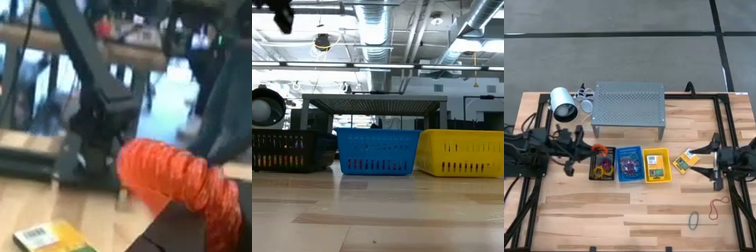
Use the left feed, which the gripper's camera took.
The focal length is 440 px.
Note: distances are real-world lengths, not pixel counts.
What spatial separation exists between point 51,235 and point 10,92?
5.346ft

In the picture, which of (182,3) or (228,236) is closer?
(228,236)

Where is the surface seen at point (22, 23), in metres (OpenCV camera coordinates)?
(-0.478, -0.481, 2.114)

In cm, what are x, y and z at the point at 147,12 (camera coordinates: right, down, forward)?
(2.4, -11.8, 45.5)

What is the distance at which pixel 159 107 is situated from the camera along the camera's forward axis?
12.413 feet

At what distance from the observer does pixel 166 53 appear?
2068mm

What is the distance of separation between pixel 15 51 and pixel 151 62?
62.8 centimetres

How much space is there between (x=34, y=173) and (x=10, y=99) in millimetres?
1493

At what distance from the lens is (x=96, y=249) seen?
0.550 m

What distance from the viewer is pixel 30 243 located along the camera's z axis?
1.792 ft

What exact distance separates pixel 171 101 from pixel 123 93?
3.191 meters

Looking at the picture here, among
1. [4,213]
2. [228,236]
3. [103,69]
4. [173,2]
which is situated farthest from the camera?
[103,69]

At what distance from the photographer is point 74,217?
633 mm

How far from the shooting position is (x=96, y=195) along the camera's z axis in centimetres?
70.0

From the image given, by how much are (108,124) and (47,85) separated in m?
2.601

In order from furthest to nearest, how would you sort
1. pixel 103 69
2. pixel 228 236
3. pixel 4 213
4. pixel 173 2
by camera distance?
pixel 103 69 → pixel 4 213 → pixel 173 2 → pixel 228 236

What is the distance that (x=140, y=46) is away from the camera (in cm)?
211.6

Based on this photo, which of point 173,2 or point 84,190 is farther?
point 84,190

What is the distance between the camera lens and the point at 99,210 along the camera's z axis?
657 mm

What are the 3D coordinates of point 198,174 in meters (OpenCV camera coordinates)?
(0.014, 0.009, 0.082)

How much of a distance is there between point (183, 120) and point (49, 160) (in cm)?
291.4

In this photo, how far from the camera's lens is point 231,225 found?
0.087 meters
